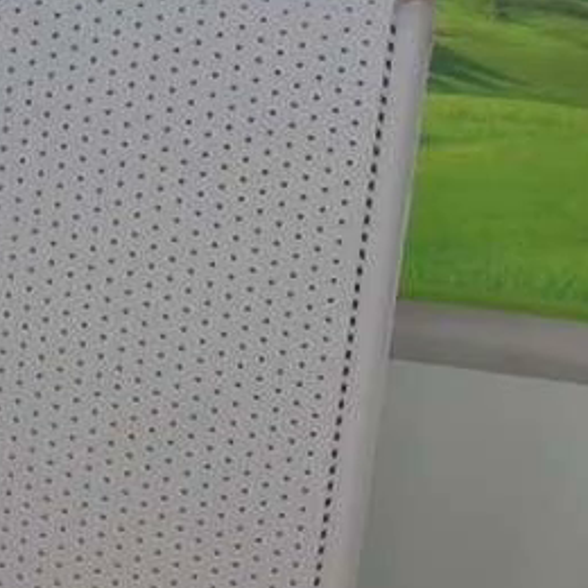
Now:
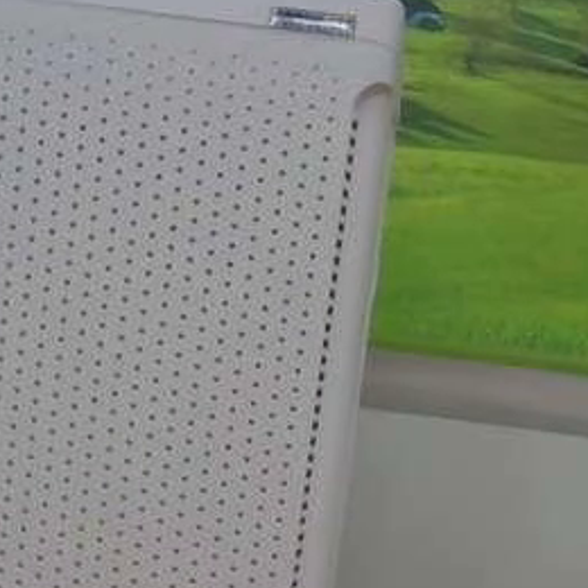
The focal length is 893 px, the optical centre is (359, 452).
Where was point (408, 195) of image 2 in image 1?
[438, 142]
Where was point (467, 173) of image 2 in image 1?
[497, 119]
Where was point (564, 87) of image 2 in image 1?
out of view
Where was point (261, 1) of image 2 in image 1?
out of view
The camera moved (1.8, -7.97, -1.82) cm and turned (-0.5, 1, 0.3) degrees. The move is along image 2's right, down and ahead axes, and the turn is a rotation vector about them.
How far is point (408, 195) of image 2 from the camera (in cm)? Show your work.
In image 1: (438, 142)
Lens distortion: small
Without the rotation = (438, 142) rotated by (0.5, -1, -0.3) degrees = (421, 133)
Shift in y = 133 - 195 = -62 px
Pixels from centre = 133 - 452 = -319 px
Depth = (focal length * move down - pixels from centre * move ahead) / shift = (893 * (-7.97) - (-319) * (-1.82)) / (-62) = (-7117.21 - 580.58) / (-62) = -7697.79 / (-62) = 124.2 cm
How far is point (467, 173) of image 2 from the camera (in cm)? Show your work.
In image 1: (497, 119)
Lens distortion: small
Without the rotation = (497, 119) rotated by (0.5, -1, -0.3) degrees = (480, 110)
Shift in y = 110 - 173 = -63 px
Pixels from centre = 110 - 452 = -342 px
Depth = (focal length * move down - pixels from centre * move ahead) / shift = (893 * (-7.97) - (-342) * (-1.82)) / (-63) = (-7117.21 - 622.44) / (-63) = -7739.65 / (-63) = 122.9 cm
